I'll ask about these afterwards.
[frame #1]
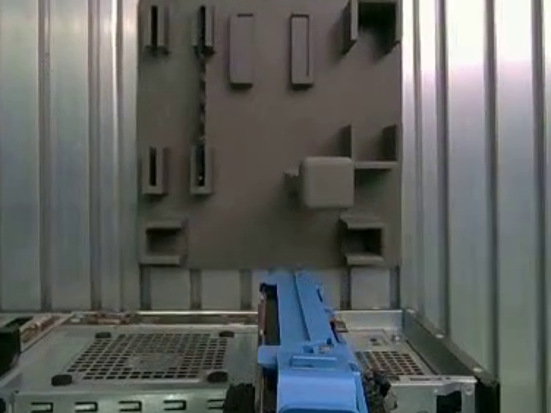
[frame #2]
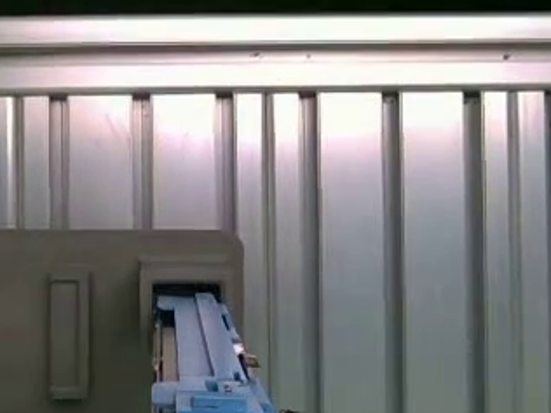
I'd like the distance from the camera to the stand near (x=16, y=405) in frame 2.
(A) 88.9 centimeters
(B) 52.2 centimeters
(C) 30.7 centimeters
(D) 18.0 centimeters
(C) 30.7 centimeters
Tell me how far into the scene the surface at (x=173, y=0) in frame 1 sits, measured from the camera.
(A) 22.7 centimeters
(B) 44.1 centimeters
(B) 44.1 centimeters
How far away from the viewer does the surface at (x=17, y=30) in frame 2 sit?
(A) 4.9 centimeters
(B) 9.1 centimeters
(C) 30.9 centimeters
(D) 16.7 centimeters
(C) 30.9 centimeters
